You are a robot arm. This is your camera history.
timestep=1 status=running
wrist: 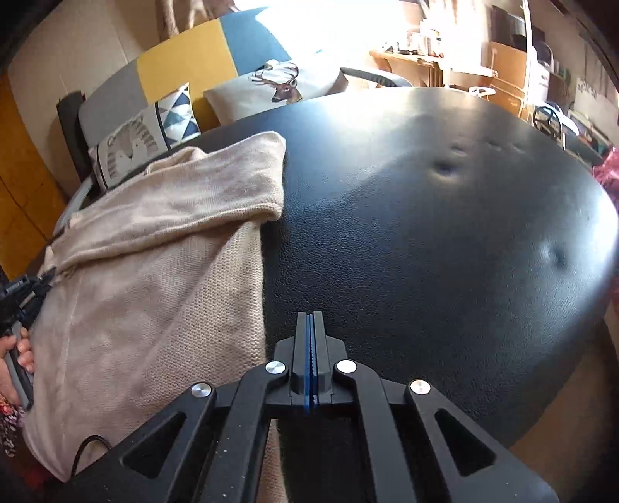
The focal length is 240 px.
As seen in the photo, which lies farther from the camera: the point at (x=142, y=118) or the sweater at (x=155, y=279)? The point at (x=142, y=118).
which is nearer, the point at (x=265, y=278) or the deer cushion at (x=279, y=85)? The point at (x=265, y=278).
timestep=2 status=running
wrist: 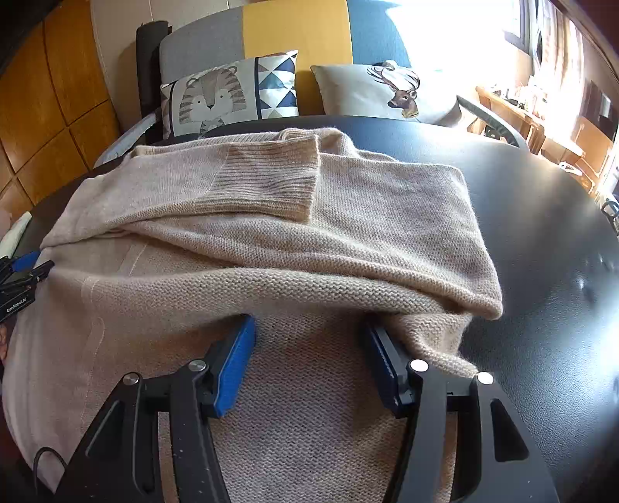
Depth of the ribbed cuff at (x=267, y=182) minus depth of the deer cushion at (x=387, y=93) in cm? -41.8 cm.
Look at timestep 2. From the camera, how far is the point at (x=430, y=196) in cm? 14.6 cm.
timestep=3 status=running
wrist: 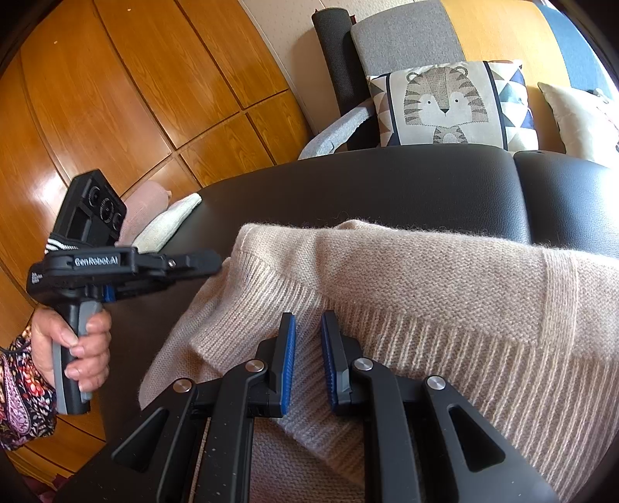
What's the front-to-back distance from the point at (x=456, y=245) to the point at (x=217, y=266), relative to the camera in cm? 8.0 cm.
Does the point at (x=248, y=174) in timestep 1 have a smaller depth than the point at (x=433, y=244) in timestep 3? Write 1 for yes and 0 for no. 0
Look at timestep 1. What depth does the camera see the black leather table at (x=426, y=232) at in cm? 16.0 cm.
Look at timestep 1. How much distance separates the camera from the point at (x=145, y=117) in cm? 60.1 cm.
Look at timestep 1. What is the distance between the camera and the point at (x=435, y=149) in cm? 22.5 cm.
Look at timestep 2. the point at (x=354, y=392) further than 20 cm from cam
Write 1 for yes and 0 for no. 0
